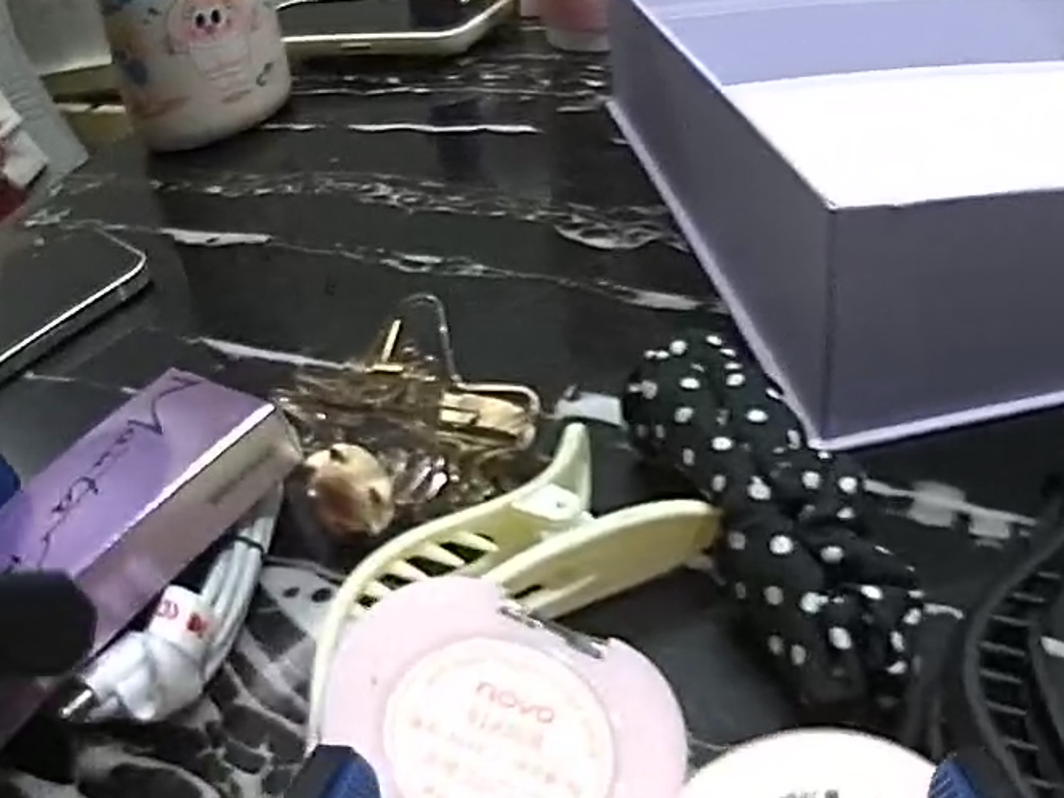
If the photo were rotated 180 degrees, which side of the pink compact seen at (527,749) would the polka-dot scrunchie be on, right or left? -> left
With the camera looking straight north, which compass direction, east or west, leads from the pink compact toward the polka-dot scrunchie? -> east
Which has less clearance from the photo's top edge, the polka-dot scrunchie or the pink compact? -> the polka-dot scrunchie
